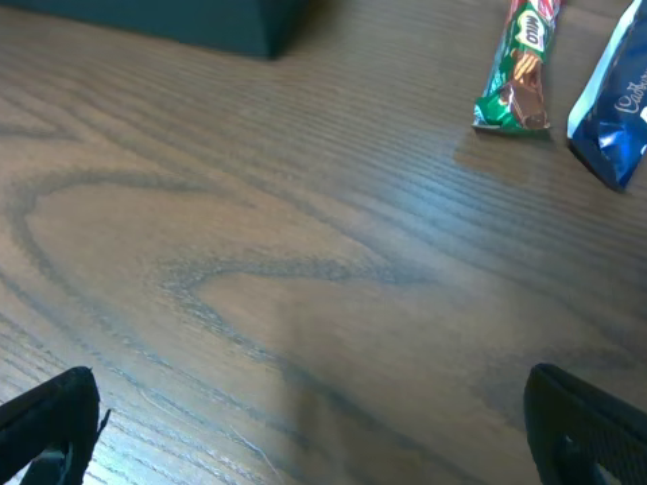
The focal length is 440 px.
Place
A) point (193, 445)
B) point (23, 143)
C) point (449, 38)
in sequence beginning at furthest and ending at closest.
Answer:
point (449, 38) > point (23, 143) > point (193, 445)

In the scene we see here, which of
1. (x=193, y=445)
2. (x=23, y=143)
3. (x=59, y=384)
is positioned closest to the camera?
(x=59, y=384)

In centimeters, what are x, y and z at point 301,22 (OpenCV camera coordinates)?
(-1.3, -13.2, 25.9)

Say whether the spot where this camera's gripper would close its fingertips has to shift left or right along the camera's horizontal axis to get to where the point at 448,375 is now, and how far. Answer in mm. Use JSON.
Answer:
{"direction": "right", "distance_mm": 53}

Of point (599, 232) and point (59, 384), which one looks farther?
point (599, 232)

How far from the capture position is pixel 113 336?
0.587ft

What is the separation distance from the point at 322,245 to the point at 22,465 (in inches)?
5.53

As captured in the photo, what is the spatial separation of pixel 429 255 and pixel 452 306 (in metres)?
0.024

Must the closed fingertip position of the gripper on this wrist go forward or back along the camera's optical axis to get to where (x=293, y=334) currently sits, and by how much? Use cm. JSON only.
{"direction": "forward", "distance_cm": 8.4}

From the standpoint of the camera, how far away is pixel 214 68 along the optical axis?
0.244 m

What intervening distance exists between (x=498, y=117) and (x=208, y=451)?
0.610 ft

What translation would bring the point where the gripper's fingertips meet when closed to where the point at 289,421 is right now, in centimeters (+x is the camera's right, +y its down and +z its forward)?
(-0.9, 3.3, 7.0)

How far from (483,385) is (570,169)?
0.115 m

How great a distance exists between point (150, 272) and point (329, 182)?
9.2 cm

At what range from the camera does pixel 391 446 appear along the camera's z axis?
0.161m

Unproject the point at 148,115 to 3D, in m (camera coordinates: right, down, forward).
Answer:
(-0.094, -0.068, 0.230)

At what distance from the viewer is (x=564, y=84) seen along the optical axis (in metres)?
0.235

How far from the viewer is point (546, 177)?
0.690 ft

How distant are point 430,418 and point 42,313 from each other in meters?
0.167

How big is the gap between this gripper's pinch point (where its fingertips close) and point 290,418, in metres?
0.078

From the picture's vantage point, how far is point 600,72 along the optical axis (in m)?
0.226

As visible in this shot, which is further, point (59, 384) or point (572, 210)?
point (572, 210)

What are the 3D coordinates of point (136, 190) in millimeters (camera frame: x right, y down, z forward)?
(-91, -25, 209)

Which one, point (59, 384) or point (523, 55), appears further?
point (523, 55)

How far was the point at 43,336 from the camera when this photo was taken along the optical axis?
179mm

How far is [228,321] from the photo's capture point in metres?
0.182

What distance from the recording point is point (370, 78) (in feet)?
0.783
